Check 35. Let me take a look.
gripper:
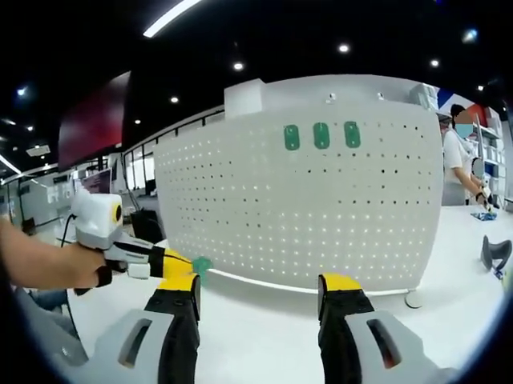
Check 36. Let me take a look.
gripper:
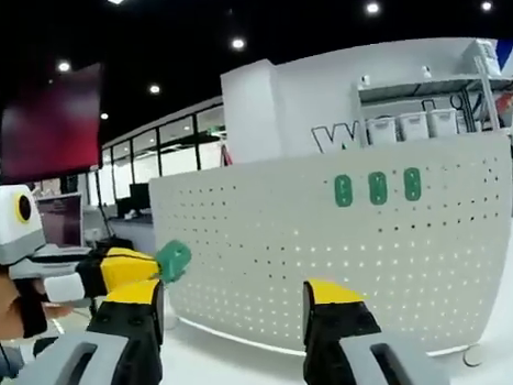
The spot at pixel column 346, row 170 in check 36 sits 12.2 in from the camera.
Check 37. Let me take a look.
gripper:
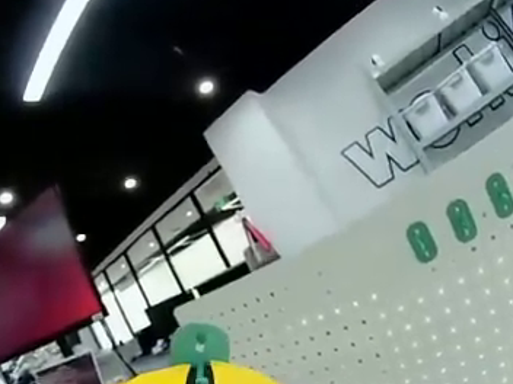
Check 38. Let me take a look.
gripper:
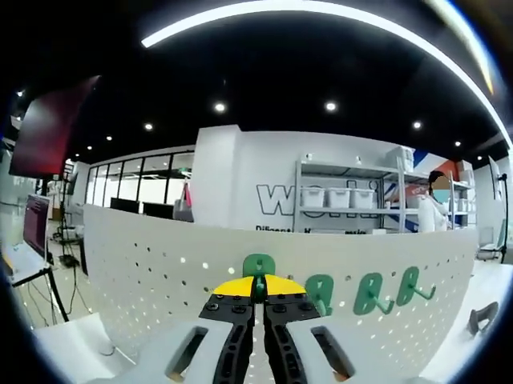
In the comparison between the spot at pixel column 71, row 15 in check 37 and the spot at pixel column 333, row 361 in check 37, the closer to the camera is the spot at pixel column 333, row 361 in check 37.
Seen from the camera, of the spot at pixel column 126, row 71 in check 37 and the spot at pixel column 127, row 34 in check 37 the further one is the spot at pixel column 126, row 71 in check 37.
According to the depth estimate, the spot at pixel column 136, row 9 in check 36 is 69.2 in from the camera.
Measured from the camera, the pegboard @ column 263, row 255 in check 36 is 15.2 in away.
